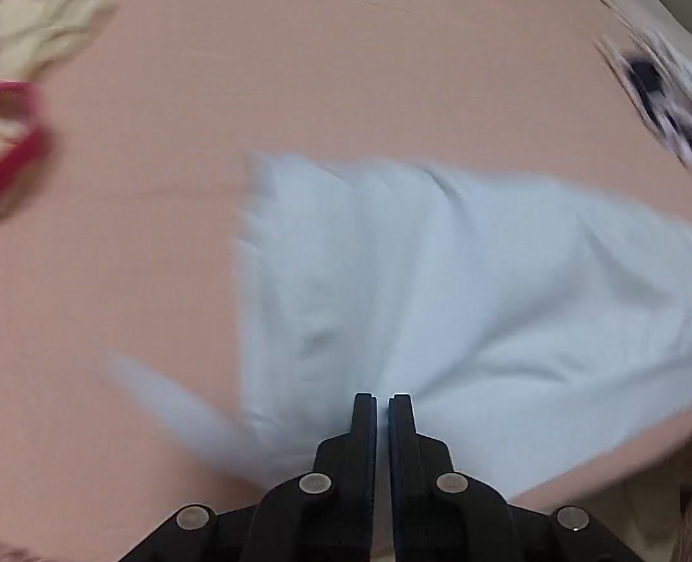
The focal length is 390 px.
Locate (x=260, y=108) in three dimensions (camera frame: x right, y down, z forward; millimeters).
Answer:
(-47, -93, 194)

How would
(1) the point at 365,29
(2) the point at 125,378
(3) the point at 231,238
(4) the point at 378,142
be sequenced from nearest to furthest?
(2) the point at 125,378, (3) the point at 231,238, (4) the point at 378,142, (1) the point at 365,29

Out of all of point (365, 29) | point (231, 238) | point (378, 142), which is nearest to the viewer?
point (231, 238)

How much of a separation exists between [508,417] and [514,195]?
0.365 ft

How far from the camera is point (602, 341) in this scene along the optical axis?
166mm

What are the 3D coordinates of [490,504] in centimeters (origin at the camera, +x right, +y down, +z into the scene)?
(2.7, 4.3, 6.3)

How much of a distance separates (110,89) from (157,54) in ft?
0.129

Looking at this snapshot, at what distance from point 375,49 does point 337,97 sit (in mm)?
67

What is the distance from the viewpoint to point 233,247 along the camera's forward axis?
0.159 meters

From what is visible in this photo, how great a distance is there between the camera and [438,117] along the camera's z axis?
224mm

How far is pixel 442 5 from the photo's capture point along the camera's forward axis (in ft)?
0.988

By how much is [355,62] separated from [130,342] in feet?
0.689

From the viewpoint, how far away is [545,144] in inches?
9.63

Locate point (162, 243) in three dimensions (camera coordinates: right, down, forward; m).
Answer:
(-0.077, -0.016, 0.152)

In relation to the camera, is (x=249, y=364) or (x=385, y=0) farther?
(x=385, y=0)

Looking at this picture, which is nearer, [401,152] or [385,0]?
[401,152]

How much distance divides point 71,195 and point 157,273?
0.066 m

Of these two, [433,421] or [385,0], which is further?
[385,0]

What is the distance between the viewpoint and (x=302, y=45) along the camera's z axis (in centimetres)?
22.6

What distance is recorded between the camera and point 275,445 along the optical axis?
0.130m

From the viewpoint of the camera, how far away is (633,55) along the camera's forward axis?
346mm

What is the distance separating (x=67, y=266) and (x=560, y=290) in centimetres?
22.5

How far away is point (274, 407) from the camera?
0.133 m
